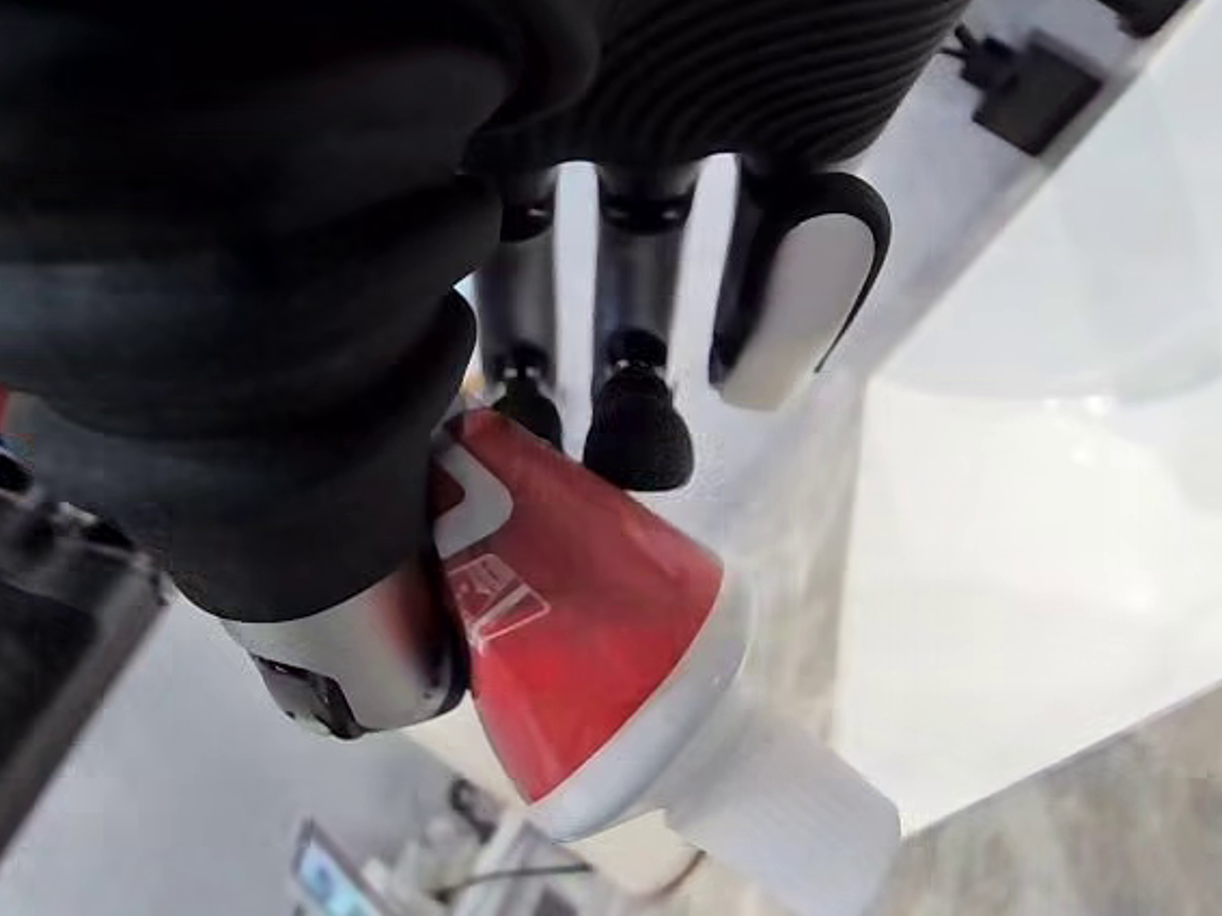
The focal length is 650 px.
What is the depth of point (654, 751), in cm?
7.1
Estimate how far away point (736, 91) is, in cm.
6.7
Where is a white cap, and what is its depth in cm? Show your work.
Pixel: (761, 796)
Edges: (690, 747), (882, 879)
Size in the image = √((882 − 690)² + (879 − 747)²) = 233 px
Physical size ≈ 2.7 cm
Depth = focal length × physical size / size in the image = 650 × 2.7 / 233 = 7.5 cm
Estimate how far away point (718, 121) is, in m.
0.072
